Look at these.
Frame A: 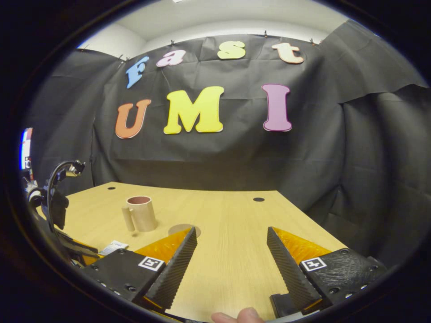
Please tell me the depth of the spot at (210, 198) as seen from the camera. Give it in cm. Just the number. 70.8
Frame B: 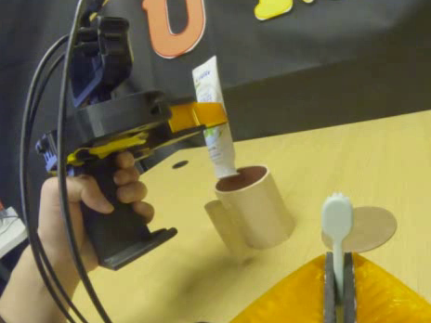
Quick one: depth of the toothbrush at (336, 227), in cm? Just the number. 12.3
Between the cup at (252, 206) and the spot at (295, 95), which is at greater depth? spot at (295, 95)
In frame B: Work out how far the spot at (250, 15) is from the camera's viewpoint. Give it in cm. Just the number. 77.2
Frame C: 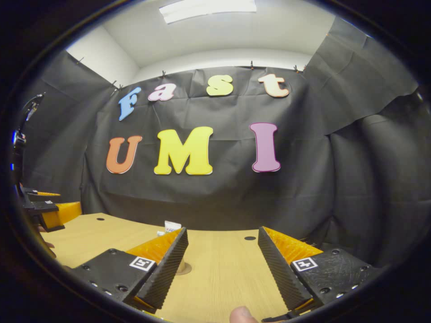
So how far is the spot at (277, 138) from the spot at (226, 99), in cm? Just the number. 50.9
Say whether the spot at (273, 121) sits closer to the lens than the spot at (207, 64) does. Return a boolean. True
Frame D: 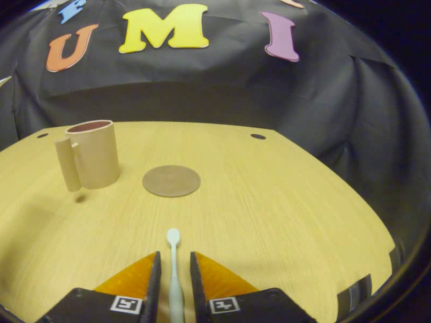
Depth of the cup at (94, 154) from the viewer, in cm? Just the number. 20.2
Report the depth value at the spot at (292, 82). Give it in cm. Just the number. 62.7
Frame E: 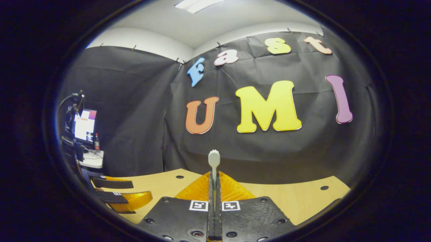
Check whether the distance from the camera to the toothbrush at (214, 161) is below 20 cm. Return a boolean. True
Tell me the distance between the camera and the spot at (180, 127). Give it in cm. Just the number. 96.8
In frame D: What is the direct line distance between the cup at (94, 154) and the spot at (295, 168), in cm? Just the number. 45.2
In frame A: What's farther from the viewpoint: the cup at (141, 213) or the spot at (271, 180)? spot at (271, 180)
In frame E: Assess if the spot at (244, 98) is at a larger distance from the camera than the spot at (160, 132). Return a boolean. False
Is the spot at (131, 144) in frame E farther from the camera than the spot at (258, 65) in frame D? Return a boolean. True
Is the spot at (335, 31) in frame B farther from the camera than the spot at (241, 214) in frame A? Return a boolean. True
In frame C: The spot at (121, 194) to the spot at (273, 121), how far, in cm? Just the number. 115.0
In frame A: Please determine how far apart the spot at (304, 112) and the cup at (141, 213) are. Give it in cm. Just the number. 93.7
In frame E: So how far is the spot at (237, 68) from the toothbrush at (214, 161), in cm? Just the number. 87.3
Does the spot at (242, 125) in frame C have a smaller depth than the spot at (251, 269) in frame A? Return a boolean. False
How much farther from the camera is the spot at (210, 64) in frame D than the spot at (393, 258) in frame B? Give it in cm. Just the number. 32.2
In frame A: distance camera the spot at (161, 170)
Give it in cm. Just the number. 86.9
